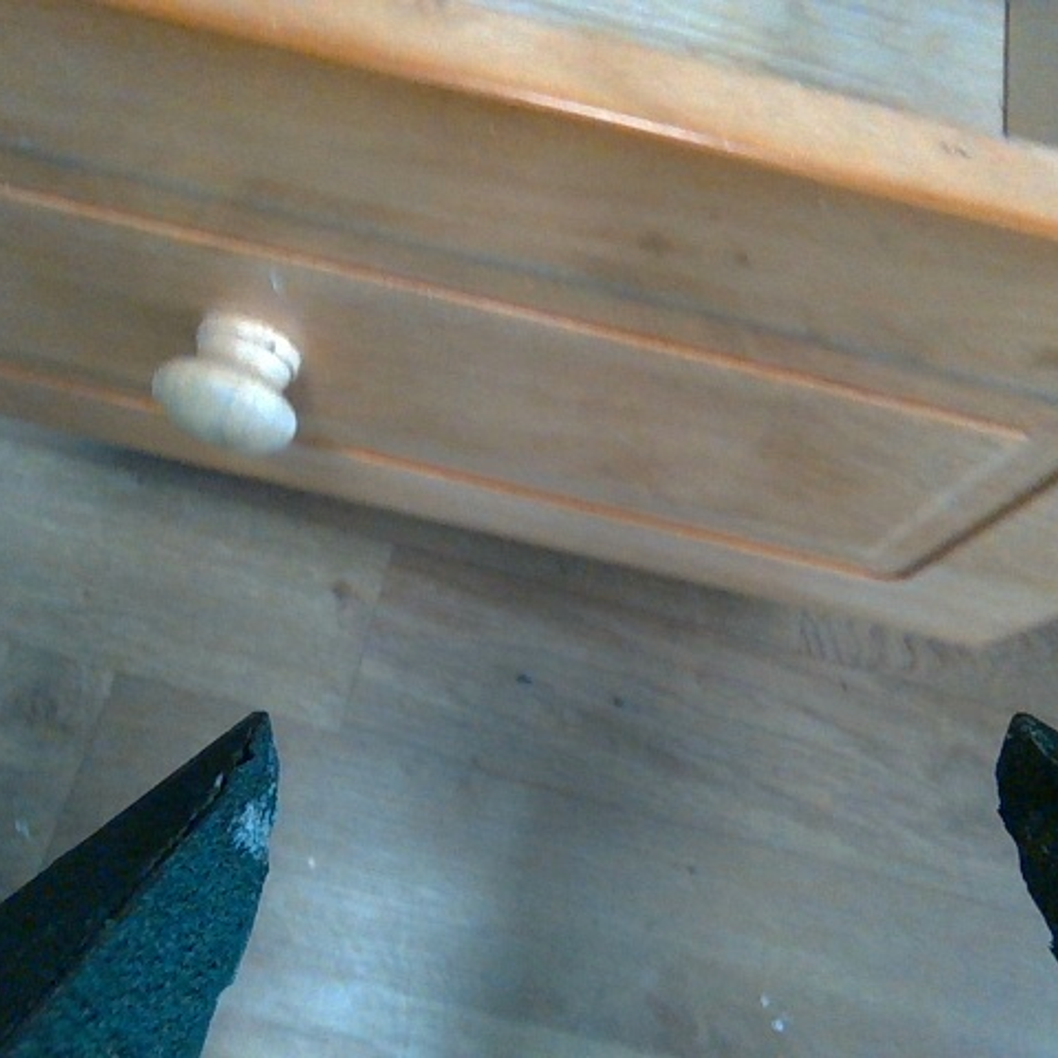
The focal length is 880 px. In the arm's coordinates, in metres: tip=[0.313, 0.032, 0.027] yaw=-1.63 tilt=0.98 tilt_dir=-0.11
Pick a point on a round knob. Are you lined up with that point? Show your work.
Round knob: at (221, 395)
Where the gripper would land if lowered vertically: (502, 908)
Error right in the picture ≈ -0.065 m
Error up in the picture ≈ 0.065 m
Picture right, in the arm's axes = (cos(yaw), sin(yaw)) = (cos(-1.63), sin(-1.63)) = (-0.059, -0.998)
Picture up, in the arm's axes = (-sin(yaw), cos(yaw)) = (0.998, -0.059)
Move = error right · picture right + error up · picture up = -0.065 · (-0.059, -0.998) + 0.065 · (0.998, -0.059) = (0.069, 0.061) m
Goal = tip + move = (0.313, 0.032) + (0.069, 0.061) = (0.382, 0.093) m
Distance to move = √(0.069² + 0.061²) = 0.092 m
Lined up (within 0.02 m)? 0.092 ≥ 0.02, so no
